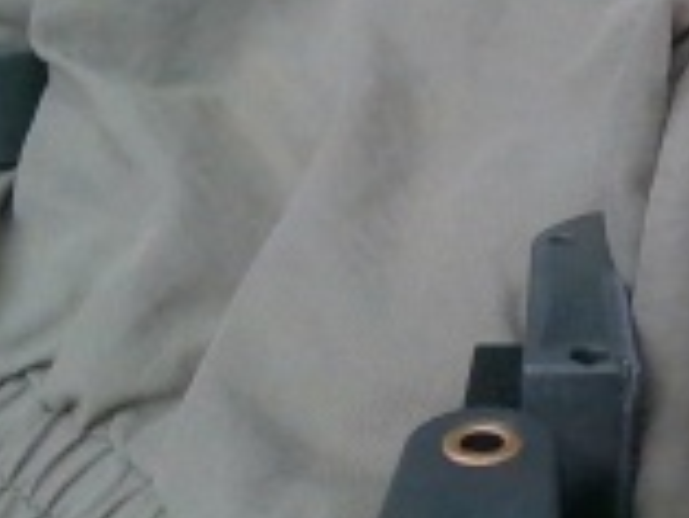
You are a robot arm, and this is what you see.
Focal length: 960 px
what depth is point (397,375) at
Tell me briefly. 136mm, roughly.
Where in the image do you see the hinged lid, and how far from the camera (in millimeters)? I'd need a view that shows the hinged lid, and this one doesn't.
